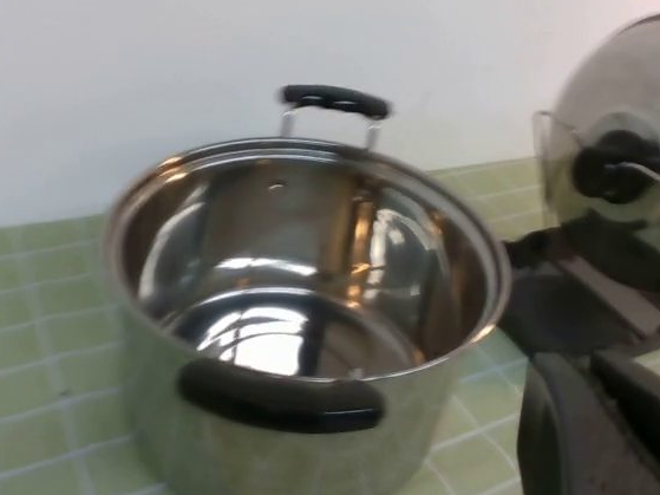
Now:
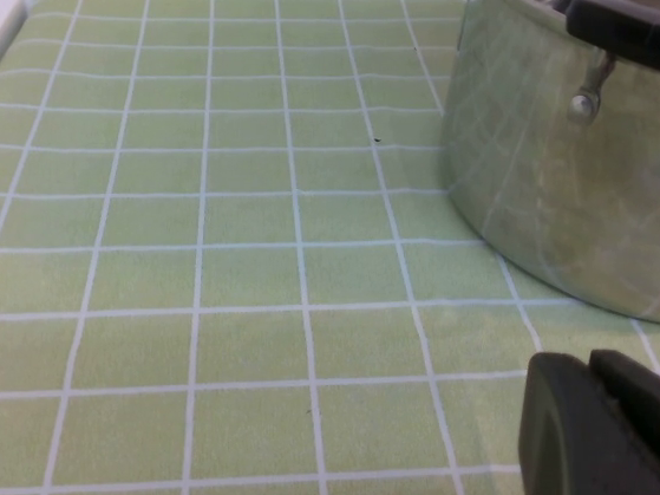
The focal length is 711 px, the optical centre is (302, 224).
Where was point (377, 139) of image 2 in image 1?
[63, 393]
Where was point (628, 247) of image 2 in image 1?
[273, 487]
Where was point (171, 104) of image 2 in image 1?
out of view
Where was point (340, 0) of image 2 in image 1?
[19, 231]
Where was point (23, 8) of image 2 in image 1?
out of view
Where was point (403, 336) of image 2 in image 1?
out of view
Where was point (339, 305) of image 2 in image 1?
out of view
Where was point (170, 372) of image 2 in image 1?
out of view
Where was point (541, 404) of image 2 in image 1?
on the gripper
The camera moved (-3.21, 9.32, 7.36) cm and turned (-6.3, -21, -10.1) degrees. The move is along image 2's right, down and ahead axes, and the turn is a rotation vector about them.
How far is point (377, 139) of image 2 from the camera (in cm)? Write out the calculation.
Match in image 1: (63, 393)
Lens distortion: small
With the camera's turn undone = (63, 393) rotated by (6.3, 21, 10.1) degrees = (316, 286)
Disparity in y = 286 - 139 = 147 px
Pixels from centre = 286 - 224 = 62 px
Depth = (focal length * move down - pixels from centre * move ahead) / disparity = (711 * 9.32 - 62 * 7.36) / 147 = (6626.52 - 456.32) / 147 = 6170.2 / 147 = 42.0 cm
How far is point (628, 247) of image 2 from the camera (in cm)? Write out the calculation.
Match in image 1: (273, 487)
Lens distortion: small
With the camera's turn undone = (273, 487) rotated by (6.3, 21, 10.1) degrees = (497, 424)
Disparity in y = 424 - 247 = 177 px
Pixels from centre = 424 - 224 = 200 px
Depth = (focal length * move down - pixels from centre * move ahead) / disparity = (711 * 9.32 - 200 * 7.36) / 177 = (6626.52 - 1472) / 177 = 5154.52 / 177 = 29.1 cm
